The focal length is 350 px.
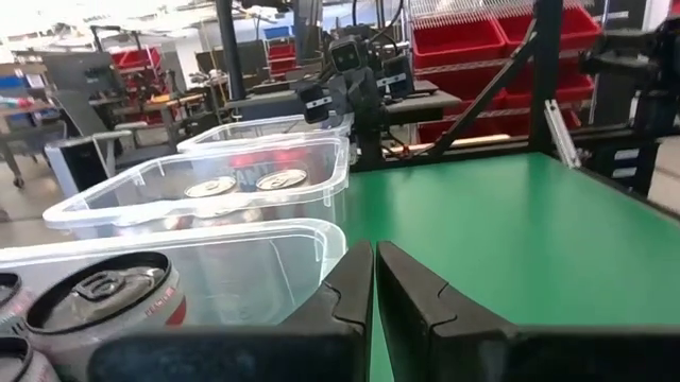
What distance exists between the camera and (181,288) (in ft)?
0.559

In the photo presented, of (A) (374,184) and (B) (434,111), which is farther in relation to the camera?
(B) (434,111)

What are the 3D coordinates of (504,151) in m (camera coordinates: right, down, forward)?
(0.348, -0.093, 0.740)

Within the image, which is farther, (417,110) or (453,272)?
(417,110)

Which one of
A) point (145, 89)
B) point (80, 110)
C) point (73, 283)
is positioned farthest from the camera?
point (145, 89)

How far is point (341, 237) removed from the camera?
199 mm

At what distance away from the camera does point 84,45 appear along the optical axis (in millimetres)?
4307

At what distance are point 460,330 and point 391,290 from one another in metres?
0.028

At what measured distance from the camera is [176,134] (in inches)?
169.46

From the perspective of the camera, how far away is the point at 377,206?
0.574 m

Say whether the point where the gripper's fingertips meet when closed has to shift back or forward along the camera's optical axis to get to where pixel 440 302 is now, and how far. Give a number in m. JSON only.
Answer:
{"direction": "back", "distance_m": 0.044}

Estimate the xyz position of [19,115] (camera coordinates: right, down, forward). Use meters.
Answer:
(-3.801, -0.932, 4.007)

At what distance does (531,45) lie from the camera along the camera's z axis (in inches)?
25.90

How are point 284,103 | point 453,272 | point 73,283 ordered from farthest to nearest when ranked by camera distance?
point 284,103 > point 453,272 > point 73,283

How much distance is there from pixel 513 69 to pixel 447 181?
27.1 cm

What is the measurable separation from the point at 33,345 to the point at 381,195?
0.514 m

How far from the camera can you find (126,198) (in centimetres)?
38.5

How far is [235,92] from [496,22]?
2.331m

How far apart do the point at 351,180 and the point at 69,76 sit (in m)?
4.314

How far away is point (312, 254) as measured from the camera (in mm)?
223

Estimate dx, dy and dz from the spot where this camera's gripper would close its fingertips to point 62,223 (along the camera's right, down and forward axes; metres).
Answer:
(-0.244, 0.005, 0.174)

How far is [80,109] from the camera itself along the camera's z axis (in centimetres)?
268.0

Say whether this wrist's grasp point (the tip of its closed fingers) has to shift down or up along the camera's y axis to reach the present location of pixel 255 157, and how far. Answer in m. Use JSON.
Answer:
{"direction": "up", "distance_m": 0.066}

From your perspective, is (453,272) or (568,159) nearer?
(453,272)

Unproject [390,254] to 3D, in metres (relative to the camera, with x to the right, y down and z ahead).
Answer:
(0.013, 0.016, 0.093)

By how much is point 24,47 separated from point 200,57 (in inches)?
77.77

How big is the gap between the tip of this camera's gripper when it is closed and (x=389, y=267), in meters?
0.025
